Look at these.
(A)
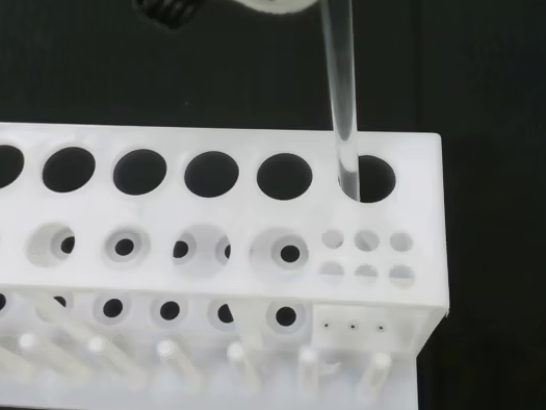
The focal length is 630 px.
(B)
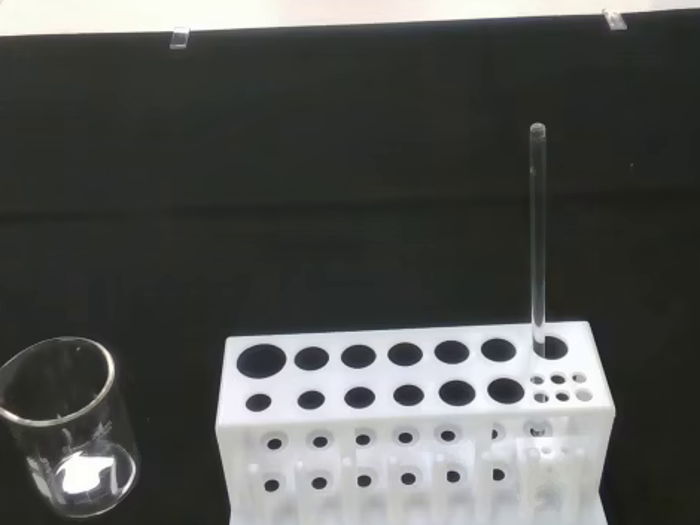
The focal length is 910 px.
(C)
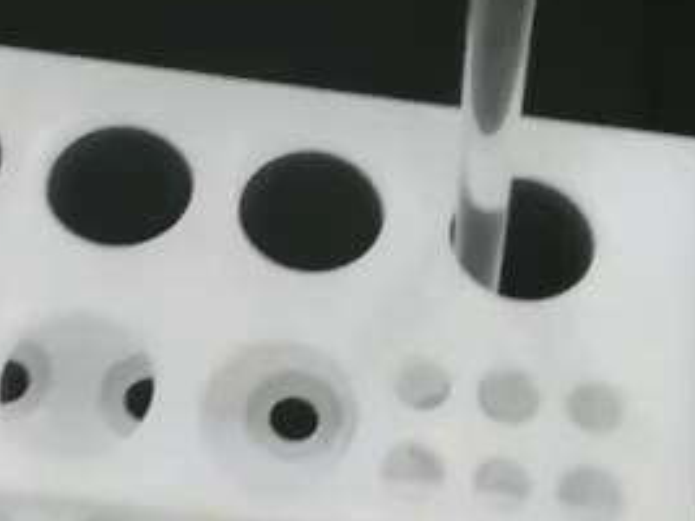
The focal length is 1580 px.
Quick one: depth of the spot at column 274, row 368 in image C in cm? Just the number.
22.9

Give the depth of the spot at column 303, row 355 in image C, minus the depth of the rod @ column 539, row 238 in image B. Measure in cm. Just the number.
-27.2

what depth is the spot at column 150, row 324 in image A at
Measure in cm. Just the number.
30.7

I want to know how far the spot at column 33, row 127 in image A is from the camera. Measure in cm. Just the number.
26.1

